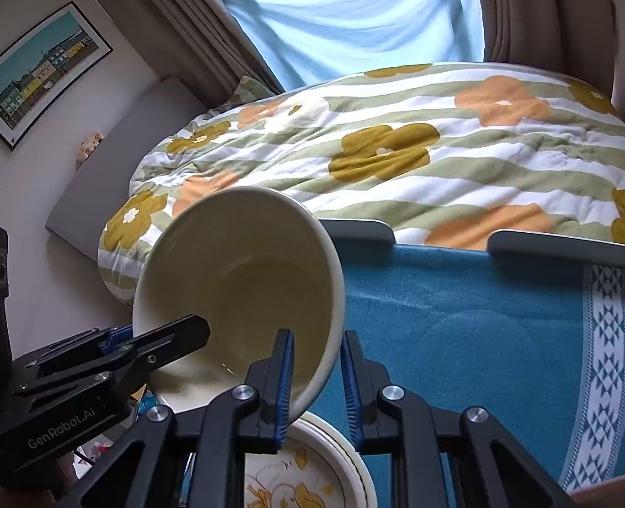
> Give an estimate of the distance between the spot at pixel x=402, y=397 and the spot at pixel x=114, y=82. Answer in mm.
Roughly 1532 mm in a straight line.
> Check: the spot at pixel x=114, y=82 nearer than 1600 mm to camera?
yep
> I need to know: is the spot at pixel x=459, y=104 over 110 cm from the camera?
nope
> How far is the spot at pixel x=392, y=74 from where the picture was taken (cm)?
Looks like 71.7 cm.
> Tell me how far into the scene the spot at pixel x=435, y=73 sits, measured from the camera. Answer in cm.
I'd say 63.3 cm.
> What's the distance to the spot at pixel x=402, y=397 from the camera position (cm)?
7.0 cm, roughly.
